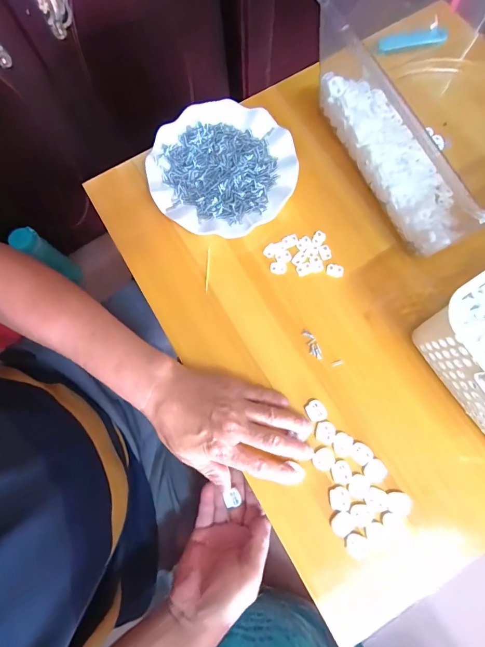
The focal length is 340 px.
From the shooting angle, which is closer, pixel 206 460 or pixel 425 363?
pixel 206 460

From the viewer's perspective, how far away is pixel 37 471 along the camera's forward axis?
0.273 m

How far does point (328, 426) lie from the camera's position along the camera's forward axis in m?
0.364

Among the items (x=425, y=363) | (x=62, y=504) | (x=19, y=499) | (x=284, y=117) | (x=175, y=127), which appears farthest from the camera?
(x=284, y=117)

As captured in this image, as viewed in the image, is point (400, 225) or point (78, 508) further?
point (400, 225)

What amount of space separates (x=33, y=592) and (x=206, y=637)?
6.32 inches

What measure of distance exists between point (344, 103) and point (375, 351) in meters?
0.292

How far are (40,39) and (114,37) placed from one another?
116 millimetres

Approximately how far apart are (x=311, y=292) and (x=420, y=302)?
0.428ft

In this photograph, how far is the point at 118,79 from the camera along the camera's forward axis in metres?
0.641

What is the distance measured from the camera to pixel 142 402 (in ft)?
1.091

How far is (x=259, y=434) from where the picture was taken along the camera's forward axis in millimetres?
332

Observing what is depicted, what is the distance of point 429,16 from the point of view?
480mm

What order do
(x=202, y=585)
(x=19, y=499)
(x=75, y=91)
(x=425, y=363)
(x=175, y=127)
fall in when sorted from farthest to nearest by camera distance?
(x=75, y=91) > (x=175, y=127) > (x=425, y=363) > (x=202, y=585) > (x=19, y=499)

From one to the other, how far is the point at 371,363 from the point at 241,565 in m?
0.248

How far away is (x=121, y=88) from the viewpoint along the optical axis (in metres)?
0.661

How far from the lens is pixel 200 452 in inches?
12.80

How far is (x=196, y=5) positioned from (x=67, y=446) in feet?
2.416

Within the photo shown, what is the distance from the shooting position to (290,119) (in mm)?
487

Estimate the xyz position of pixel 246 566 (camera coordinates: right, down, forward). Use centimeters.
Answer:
(0.4, 23.4, 32.4)

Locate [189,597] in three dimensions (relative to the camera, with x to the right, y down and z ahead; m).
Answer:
(-0.049, 0.256, 0.315)

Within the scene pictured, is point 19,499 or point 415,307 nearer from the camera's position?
point 19,499

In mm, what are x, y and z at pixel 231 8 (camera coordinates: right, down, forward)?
(-22, -617, 661)
